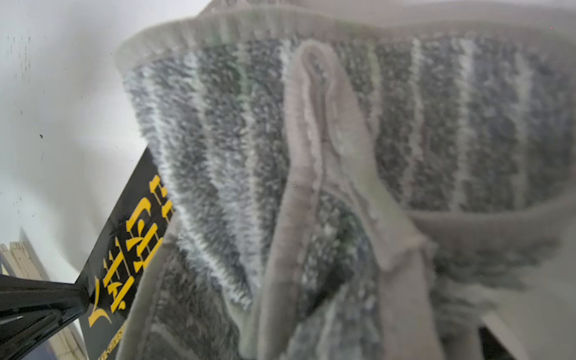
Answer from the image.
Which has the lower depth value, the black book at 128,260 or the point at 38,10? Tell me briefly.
The black book at 128,260, I think.
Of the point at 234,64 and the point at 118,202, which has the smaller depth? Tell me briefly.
Looks like the point at 234,64.
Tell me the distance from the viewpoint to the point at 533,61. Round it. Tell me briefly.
Roughly 0.06 metres from the viewpoint.
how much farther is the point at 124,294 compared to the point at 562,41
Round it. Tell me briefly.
0.11 metres behind.
